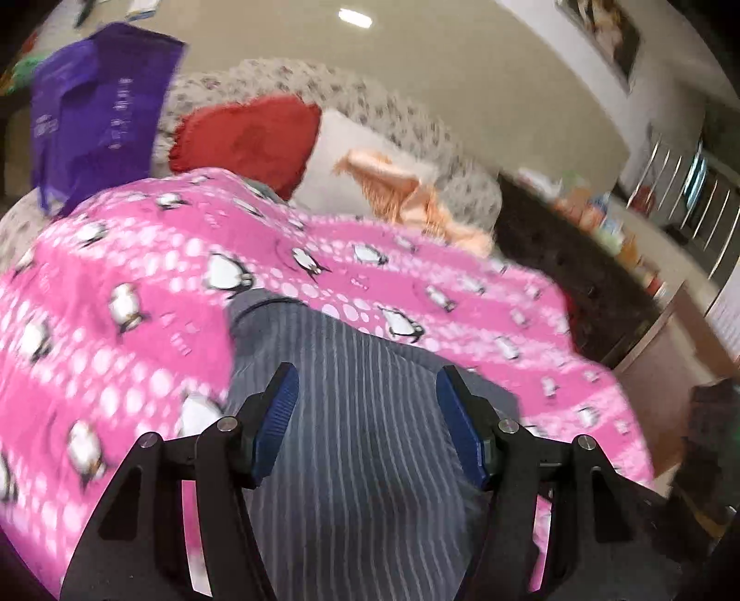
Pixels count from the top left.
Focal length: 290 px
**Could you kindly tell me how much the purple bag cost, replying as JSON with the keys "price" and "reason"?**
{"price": null, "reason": "The photo does not show what the bag cost."}

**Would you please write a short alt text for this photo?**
A gripper with two blue-padded fingers reaches towards grey striped fabric lying on a pink penguin-patterned cover.

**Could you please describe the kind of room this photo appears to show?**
It appears to be a lived-in home interior, with soft furnishings and a cluttered dark piece of furniture along the wall.

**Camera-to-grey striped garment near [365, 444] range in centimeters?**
16.8 cm

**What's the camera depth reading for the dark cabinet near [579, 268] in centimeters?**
80.8 cm

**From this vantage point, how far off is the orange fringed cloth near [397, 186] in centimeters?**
66.6 cm

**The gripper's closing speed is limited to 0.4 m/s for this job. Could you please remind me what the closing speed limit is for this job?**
0.4 m/s

